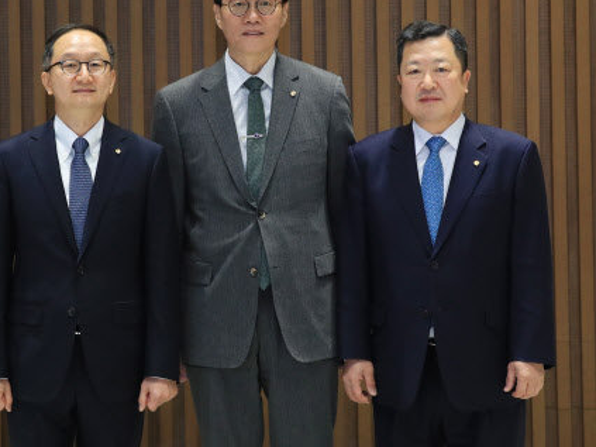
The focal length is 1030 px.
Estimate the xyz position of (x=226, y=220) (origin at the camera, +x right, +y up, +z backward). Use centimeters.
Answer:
(-18, 1, -254)

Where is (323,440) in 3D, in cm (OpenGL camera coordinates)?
(6, -54, -258)

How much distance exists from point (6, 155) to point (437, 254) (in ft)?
3.47

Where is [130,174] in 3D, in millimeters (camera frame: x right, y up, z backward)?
(-404, 119, -2462)

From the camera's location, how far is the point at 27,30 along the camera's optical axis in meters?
4.09

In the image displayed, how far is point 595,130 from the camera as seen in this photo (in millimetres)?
4154

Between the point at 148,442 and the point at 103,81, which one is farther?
the point at 148,442

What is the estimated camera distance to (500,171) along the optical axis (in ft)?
8.10

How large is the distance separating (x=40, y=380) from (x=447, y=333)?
3.13ft

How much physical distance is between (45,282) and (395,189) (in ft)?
2.82

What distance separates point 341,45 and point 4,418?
201cm

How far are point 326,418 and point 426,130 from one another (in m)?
0.76

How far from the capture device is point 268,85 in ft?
8.63

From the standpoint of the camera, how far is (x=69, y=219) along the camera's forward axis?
2419mm

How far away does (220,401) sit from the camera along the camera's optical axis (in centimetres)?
256

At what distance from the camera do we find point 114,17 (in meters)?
4.08

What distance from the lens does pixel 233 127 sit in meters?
2.58

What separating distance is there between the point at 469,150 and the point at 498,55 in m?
1.80

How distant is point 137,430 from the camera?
8.25 feet

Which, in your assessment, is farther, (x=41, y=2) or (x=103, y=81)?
(x=41, y=2)
